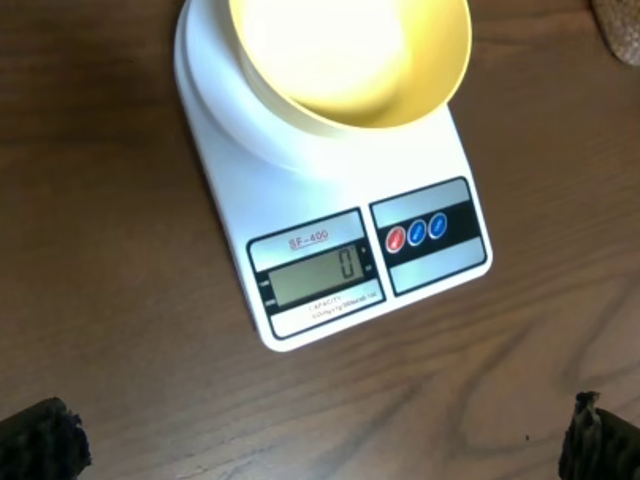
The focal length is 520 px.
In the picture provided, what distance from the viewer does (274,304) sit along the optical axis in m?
0.271

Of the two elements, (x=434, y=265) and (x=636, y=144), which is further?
(x=636, y=144)

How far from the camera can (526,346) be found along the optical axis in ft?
1.089

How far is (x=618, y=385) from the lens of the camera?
349mm

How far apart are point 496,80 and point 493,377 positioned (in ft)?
0.665

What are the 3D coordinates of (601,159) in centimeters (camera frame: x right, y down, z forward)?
(20.7, -5.9, 37.6)

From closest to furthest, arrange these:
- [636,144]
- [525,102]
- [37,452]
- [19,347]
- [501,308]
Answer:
[37,452] < [19,347] < [501,308] < [525,102] < [636,144]

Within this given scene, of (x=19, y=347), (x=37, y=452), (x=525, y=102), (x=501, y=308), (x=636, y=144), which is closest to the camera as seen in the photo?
(x=37, y=452)

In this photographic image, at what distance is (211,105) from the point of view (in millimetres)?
260

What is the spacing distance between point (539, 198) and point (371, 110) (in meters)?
0.153

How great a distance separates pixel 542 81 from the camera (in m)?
0.371

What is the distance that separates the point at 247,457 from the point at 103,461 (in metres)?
0.072

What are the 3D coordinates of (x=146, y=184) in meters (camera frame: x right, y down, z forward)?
(-0.093, -0.030, 0.280)

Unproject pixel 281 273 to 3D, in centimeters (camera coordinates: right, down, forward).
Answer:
(-2.0, 1.8, 27.3)

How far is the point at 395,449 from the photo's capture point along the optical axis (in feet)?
0.969

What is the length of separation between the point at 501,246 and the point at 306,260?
0.141 meters

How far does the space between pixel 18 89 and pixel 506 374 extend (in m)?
0.325

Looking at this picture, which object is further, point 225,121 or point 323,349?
point 323,349

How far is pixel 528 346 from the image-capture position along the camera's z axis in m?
0.332

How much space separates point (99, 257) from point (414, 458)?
0.688 feet

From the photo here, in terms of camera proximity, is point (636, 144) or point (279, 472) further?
point (636, 144)

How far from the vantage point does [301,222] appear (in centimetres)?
27.8

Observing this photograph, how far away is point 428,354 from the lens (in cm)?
31.1
